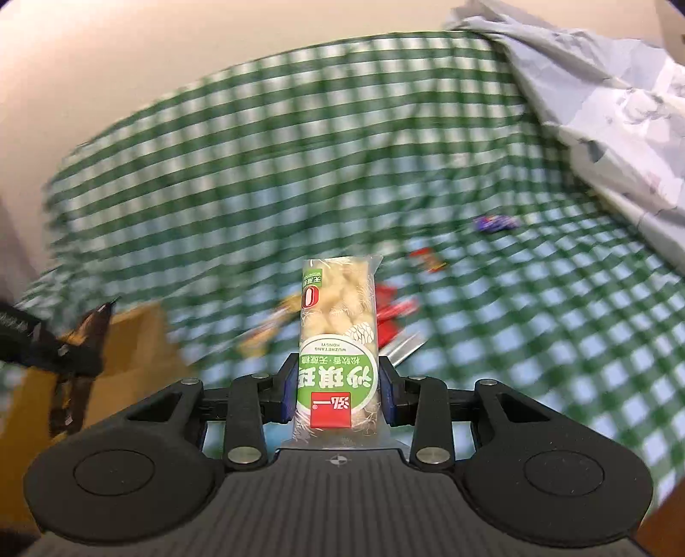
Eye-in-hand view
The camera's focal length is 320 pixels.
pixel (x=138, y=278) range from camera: 25.0 inches.
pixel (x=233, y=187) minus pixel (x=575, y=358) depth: 10.9 inches.
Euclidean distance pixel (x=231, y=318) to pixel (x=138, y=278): 11.5 inches.
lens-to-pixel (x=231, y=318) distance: 21.5 inches.
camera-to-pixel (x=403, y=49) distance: 21.0 inches.
